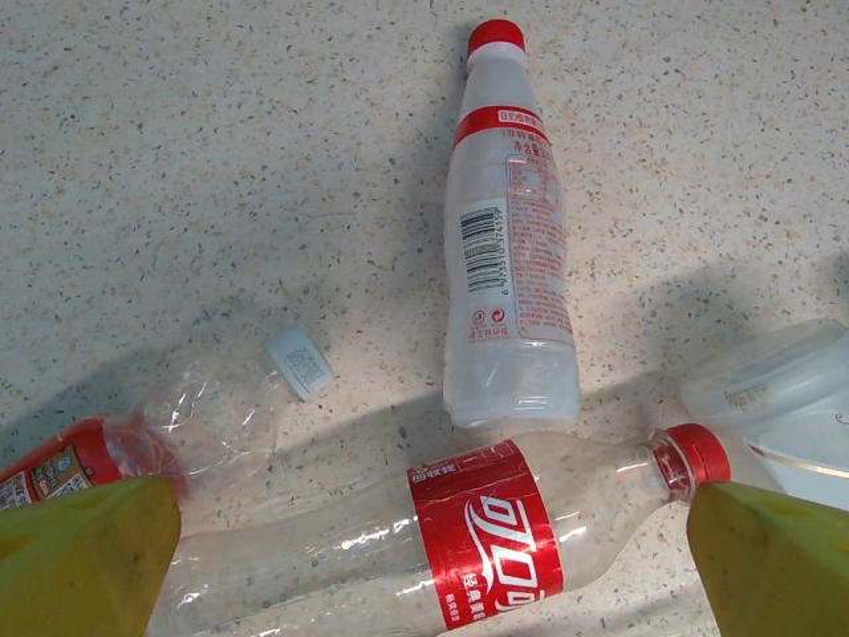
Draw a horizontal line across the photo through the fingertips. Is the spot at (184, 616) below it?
Yes.
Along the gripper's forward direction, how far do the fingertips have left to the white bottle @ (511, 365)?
Estimated 96 millimeters.
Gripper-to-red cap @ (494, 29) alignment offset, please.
Correction is 30 millimeters to the right and 85 millimeters up.
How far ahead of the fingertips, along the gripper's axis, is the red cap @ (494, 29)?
Looks like 231 millimeters.
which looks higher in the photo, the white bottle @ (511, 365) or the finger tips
The white bottle @ (511, 365) is higher in the photo.
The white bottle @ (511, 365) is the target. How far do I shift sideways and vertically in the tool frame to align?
The in-plane displacement from the gripper axis to the white bottle @ (511, 365) amounts to 29 millimeters to the right and 30 millimeters down.
